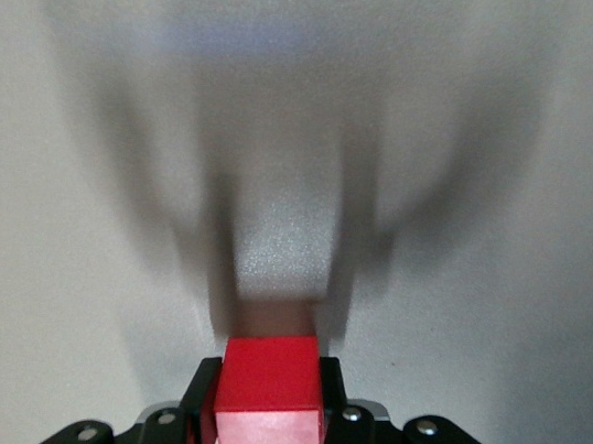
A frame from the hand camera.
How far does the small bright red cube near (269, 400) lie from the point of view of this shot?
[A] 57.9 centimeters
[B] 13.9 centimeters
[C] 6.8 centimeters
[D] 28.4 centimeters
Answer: B
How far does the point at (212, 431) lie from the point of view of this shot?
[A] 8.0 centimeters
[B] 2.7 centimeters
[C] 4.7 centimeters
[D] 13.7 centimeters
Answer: D
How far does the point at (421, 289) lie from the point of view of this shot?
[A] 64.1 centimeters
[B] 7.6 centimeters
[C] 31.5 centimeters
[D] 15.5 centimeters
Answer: D
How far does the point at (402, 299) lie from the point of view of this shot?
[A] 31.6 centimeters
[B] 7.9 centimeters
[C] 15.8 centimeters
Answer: C
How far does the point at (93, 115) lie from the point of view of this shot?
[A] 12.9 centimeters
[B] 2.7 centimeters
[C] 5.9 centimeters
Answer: A
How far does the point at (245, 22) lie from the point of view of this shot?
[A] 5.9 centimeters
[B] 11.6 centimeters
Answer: B
